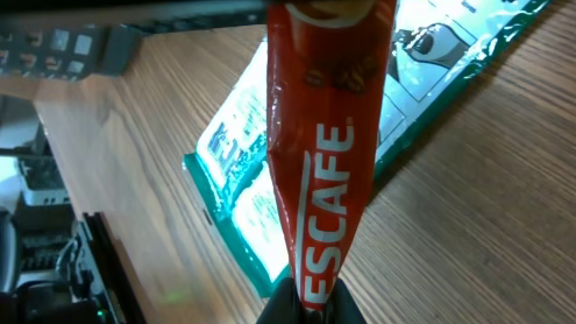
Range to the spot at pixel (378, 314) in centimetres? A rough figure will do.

21

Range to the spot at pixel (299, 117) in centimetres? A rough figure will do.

7

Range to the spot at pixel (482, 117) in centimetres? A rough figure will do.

17

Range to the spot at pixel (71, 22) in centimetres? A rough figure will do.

4

